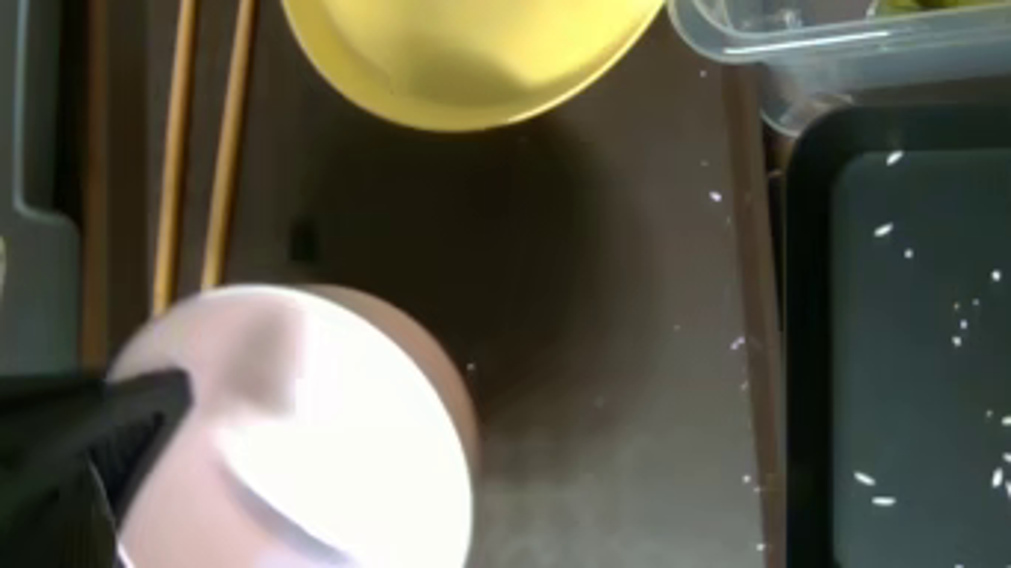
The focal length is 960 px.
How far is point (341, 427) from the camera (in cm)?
31.4
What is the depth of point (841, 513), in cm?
31.9
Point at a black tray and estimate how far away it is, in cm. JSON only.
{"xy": [897, 391], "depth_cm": 31.6}
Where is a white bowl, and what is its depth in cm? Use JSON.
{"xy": [300, 516], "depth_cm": 31.6}
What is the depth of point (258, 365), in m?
0.31
